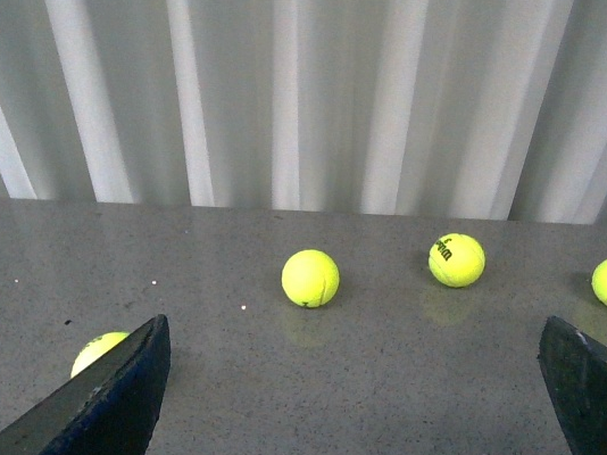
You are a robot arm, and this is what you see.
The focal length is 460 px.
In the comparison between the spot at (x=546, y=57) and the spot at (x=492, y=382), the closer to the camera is the spot at (x=492, y=382).
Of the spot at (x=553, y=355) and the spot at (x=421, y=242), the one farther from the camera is the spot at (x=421, y=242).
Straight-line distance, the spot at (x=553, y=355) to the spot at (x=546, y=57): 25.1 inches.
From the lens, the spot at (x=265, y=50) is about 24.5 inches away.
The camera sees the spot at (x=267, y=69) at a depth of 25.1 inches.
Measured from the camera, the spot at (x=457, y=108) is 26.1 inches away.
